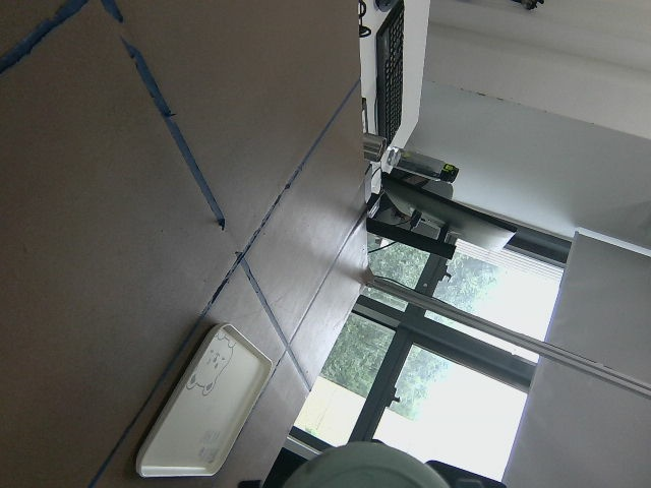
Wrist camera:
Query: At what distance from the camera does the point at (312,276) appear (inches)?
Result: Somewhere near 39.0 in.
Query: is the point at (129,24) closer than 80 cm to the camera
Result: Yep.
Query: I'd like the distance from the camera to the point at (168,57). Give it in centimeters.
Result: I'd say 40.8 cm.
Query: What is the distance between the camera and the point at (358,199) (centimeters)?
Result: The point at (358,199) sits about 109.8 cm away.
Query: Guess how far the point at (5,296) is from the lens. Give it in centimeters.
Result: Maybe 34.5 cm.
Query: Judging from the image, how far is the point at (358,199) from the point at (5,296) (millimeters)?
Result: 828 mm
